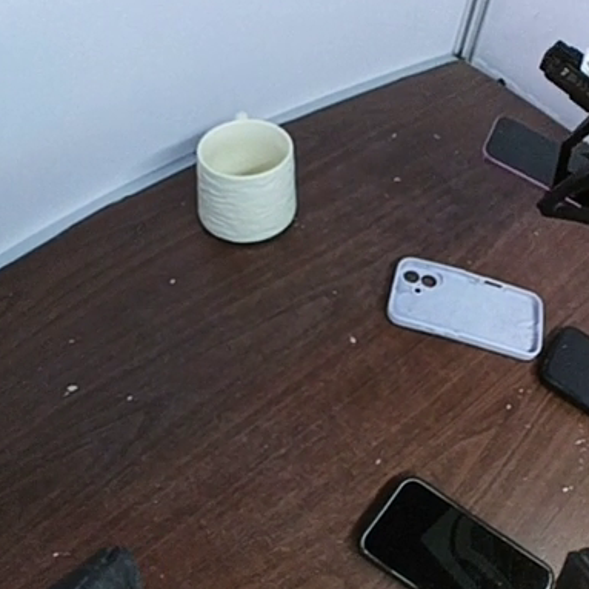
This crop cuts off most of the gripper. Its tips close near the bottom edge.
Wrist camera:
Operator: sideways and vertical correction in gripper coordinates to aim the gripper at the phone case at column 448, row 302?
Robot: right by 9.4 centimetres and down by 10.2 centimetres
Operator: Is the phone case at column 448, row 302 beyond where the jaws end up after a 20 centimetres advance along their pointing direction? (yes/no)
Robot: yes
